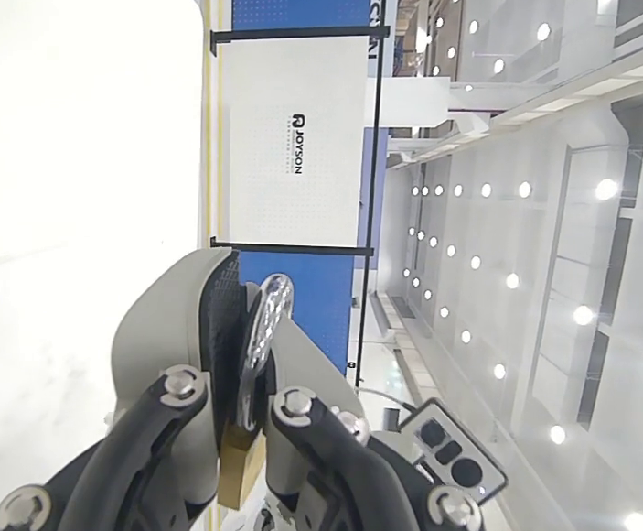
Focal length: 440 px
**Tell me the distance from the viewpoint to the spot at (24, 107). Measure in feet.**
About 0.8 ft.

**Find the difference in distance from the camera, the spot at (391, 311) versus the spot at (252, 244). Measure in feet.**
About 25.0 ft.

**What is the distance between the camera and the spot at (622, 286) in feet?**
About 24.7 ft.

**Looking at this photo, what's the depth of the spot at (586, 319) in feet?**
About 26.1 ft.

